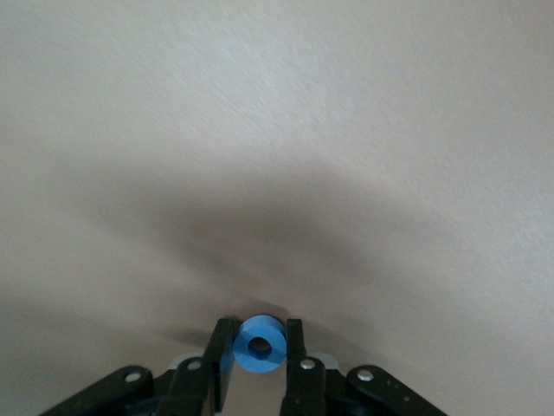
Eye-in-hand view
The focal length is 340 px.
<question>Measure the straight-line distance from the brown table seen at (277, 131) to the surface at (420, 61). Don't use digits.</question>
<answer>Seven centimetres.</answer>
<question>Compute the depth of the brown table seen at (277, 131) in camera coordinates. Don't use digits.</question>
<answer>Fifteen centimetres.</answer>
<question>How far does the camera sit from the surface at (489, 181)? Don't use digits.</question>
<answer>Fifteen centimetres.</answer>
<question>camera to the surface at (484, 170) distance pls
Don't use digits.</question>
<answer>Fifteen centimetres.</answer>
<question>Give an estimate of the distance between the surface at (499, 311) and the surface at (484, 170). Don't use digits.</question>
<answer>Seven centimetres.</answer>
<question>Work out how far the surface at (420, 61) is from the camera's viewpoint. Don't use digits.</question>
<answer>Fourteen centimetres.</answer>
<question>The surface at (273, 55) or the surface at (499, 311): which one is farther away from the camera?</question>
<answer>The surface at (499, 311).</answer>
<question>Determine whether the surface at (267, 292) is located at a distance greater than 10 centimetres from the camera. True or false?</question>
<answer>True.</answer>
